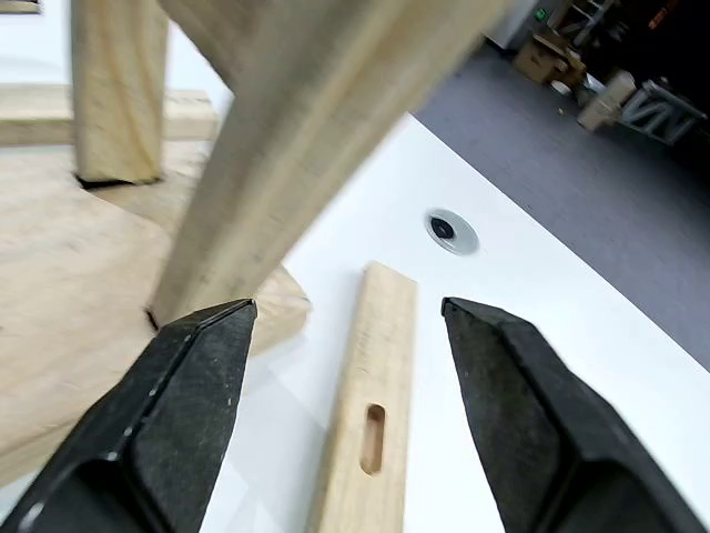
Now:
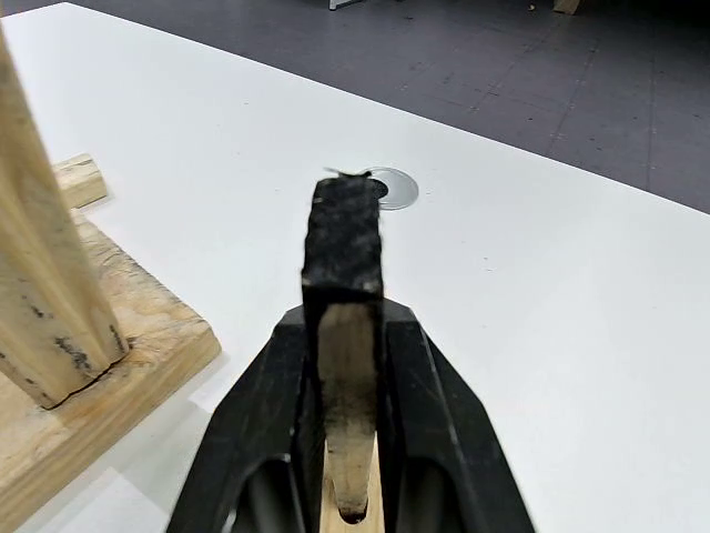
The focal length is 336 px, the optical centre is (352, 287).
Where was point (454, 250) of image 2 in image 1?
hidden
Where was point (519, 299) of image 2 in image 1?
hidden
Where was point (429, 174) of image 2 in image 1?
[488, 235]
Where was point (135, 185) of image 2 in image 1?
hidden
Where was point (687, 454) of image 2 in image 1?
out of view
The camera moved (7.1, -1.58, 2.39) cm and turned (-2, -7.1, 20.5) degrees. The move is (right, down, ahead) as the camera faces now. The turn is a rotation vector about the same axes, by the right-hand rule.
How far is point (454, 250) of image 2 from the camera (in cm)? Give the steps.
In image 1: hidden, so can't triangulate
Depth by eye ≈ 21.2 cm
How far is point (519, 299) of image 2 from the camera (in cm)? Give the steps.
In image 1: hidden, so can't triangulate
Depth by eye ≈ 19.2 cm
